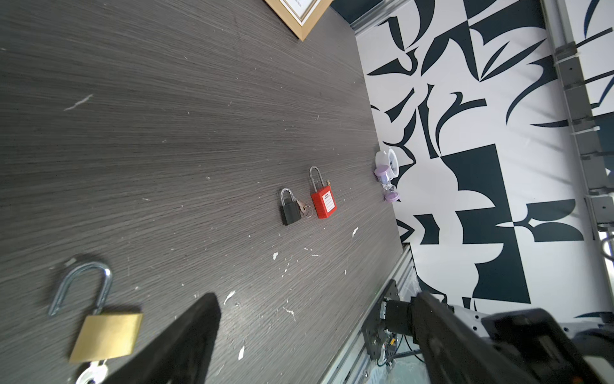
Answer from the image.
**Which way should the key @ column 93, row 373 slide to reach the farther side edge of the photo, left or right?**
Right

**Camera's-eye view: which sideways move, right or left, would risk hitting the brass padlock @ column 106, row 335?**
Left

